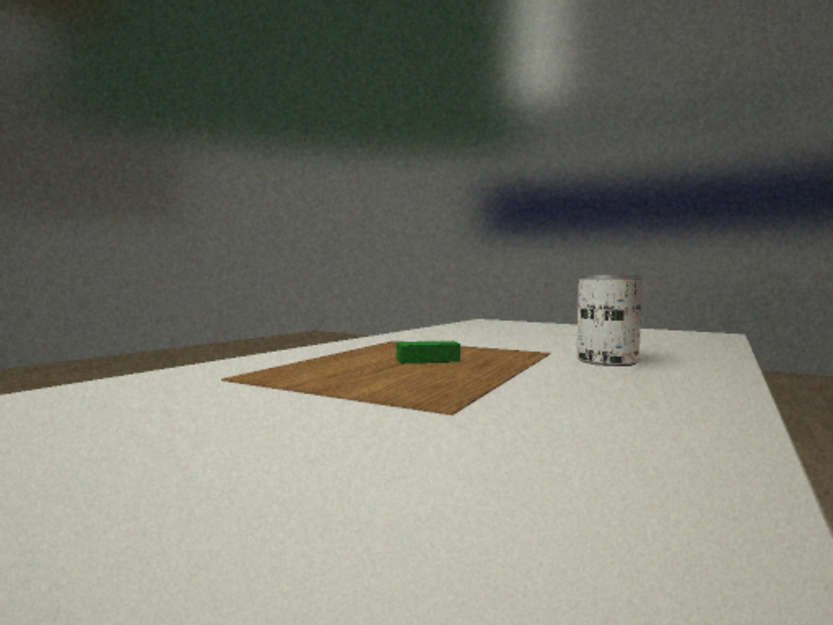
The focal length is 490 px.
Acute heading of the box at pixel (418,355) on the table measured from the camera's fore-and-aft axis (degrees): 76
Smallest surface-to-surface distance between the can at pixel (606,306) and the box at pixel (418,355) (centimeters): 15.4
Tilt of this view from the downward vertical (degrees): 86
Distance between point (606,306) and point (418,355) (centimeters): 23.1
